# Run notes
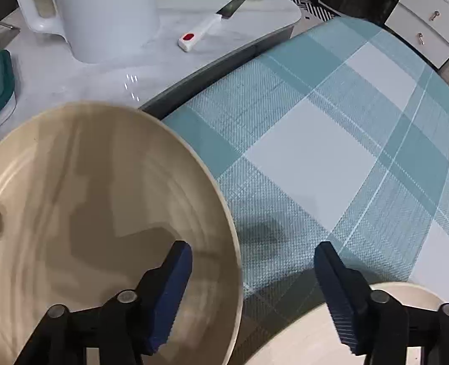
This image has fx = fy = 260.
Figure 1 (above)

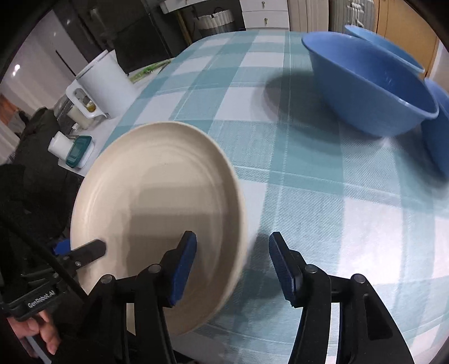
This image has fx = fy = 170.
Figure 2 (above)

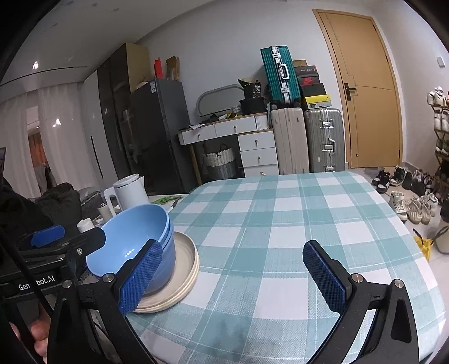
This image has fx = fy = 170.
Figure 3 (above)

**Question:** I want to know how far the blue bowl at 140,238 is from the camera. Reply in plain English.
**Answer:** 30.2 centimetres.

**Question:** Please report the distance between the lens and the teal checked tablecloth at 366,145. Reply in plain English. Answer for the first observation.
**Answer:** I'd estimate 17.9 centimetres.

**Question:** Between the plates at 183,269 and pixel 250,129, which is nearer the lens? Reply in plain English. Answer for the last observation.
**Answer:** The plates at 183,269 is closer.

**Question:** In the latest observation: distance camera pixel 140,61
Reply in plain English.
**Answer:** Roughly 164.3 centimetres from the viewpoint.

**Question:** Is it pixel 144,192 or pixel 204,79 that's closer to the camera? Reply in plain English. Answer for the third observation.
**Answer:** Pixel 144,192 is closest.

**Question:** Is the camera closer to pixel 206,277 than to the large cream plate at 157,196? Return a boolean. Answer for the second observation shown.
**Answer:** true

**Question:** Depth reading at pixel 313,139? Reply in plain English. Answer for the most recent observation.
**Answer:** Roughly 136.1 centimetres.

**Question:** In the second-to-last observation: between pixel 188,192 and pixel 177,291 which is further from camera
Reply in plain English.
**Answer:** That would be pixel 188,192.

